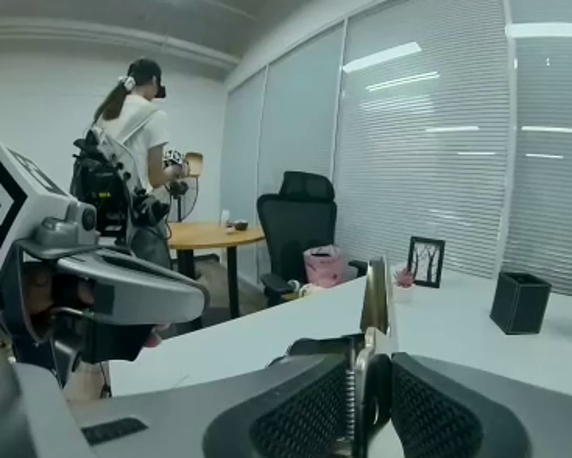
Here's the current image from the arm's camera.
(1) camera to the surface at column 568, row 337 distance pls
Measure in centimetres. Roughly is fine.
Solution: 22 centimetres
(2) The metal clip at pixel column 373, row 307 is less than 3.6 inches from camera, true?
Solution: no
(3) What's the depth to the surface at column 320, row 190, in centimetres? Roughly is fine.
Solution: 137 centimetres
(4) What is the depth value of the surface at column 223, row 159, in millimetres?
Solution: 3205 millimetres
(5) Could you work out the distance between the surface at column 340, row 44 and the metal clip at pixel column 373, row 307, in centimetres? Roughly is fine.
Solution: 196 centimetres
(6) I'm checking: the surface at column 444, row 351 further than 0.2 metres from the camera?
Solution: yes
